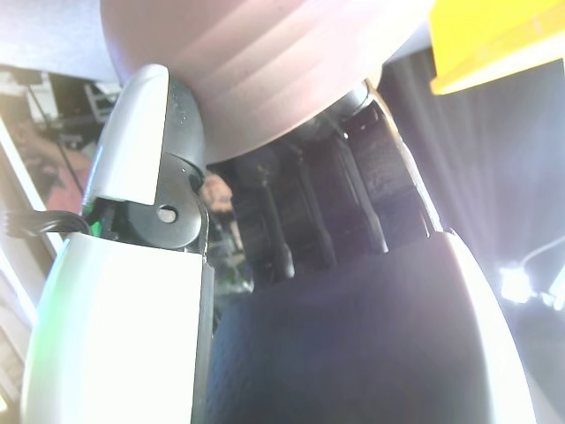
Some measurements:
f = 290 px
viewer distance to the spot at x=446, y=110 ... 83.0 centimeters
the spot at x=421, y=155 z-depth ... 87.6 centimeters
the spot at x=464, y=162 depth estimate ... 85.8 centimeters
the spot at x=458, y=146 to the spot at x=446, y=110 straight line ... 10.8 centimeters
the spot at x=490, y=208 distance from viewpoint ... 85.5 centimeters
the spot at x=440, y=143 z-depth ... 85.9 centimeters
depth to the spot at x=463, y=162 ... 85.8 centimeters
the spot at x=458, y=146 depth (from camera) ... 85.0 centimeters
